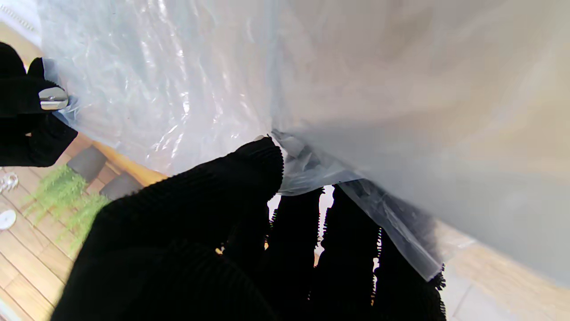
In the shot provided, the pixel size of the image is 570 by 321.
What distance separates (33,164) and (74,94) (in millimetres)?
65

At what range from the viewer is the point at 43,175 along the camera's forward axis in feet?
1.304

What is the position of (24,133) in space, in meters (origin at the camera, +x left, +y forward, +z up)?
(0.190, 0.178, 0.027)

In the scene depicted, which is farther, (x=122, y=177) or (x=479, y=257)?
(x=122, y=177)

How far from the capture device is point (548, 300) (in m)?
0.238

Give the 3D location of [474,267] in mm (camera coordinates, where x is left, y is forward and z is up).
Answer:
(-247, 303, -124)

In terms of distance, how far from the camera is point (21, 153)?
0.581 ft

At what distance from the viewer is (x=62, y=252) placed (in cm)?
35.6

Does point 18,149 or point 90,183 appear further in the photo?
point 90,183

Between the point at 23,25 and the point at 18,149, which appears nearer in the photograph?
the point at 18,149

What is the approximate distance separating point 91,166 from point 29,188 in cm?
9.6

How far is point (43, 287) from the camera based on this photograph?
34.0 centimetres

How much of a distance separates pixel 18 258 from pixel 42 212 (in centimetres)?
7.0

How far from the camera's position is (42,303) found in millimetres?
333

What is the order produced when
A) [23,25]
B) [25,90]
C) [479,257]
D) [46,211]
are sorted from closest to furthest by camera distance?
[25,90]
[479,257]
[46,211]
[23,25]

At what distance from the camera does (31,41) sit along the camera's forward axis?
44.1 cm

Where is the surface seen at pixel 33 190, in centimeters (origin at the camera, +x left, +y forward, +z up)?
(39.5, 38.6, -3.5)

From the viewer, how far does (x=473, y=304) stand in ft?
1.259

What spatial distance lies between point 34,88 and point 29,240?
1.112 feet

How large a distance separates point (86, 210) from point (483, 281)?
0.595 m

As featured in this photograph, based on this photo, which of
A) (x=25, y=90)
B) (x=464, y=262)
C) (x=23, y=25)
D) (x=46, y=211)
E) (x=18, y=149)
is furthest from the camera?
(x=23, y=25)

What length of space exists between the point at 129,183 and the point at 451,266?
537 millimetres

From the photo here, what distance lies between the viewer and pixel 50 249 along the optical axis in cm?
35.6
